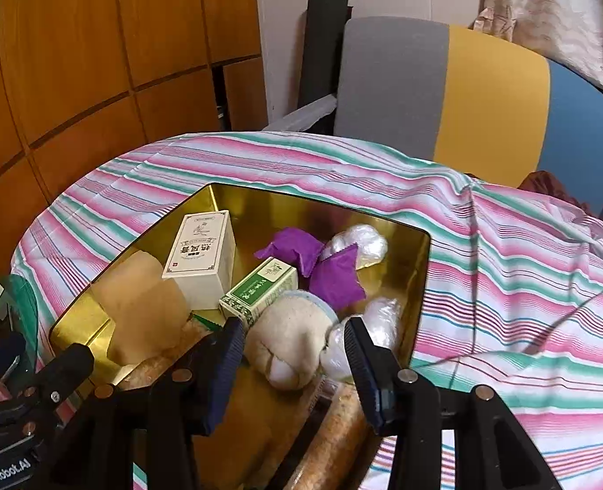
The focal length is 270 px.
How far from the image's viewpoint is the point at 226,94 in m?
1.02

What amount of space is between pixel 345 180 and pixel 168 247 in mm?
272

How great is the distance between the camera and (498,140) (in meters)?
0.66

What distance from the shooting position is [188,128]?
0.92 m

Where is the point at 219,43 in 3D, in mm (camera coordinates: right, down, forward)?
(-334, -847, 865)

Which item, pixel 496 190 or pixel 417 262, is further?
pixel 496 190

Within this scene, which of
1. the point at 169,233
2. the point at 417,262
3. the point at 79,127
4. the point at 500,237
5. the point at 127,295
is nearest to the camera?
the point at 127,295

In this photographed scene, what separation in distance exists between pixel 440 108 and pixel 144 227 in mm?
886

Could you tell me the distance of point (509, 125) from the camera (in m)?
0.62

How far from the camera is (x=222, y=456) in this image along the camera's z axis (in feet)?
0.40

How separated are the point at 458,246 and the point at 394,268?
0.10 metres

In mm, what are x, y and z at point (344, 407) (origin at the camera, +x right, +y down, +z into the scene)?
(29, 108, 156)

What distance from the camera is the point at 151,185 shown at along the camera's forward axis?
454 mm

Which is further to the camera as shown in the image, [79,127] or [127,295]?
[79,127]

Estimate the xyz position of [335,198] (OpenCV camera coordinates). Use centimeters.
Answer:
(4.8, -6.5, 37.3)

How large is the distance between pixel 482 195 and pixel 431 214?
131 mm

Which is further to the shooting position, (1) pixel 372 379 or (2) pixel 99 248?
(2) pixel 99 248

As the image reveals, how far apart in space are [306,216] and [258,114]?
1209 millimetres

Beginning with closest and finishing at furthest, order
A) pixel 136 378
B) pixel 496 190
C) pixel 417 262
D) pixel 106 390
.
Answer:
pixel 106 390, pixel 136 378, pixel 417 262, pixel 496 190

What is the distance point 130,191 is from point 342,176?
40.0 centimetres

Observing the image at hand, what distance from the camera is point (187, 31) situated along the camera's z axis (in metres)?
0.70

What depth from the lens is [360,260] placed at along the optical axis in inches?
9.94

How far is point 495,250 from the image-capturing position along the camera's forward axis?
28.8cm
